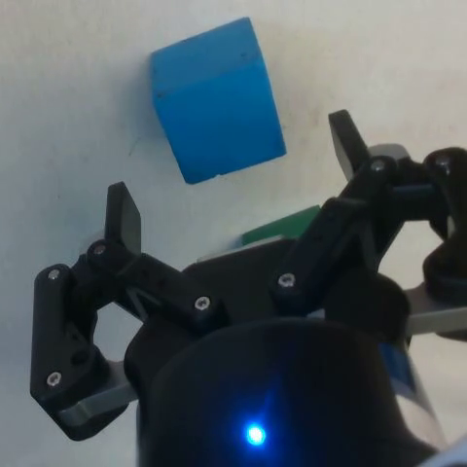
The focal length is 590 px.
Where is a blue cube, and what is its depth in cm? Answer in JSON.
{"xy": [215, 106], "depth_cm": 25.6}
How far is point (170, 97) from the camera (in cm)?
25.5
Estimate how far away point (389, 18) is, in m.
0.28
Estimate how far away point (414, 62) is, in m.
0.30
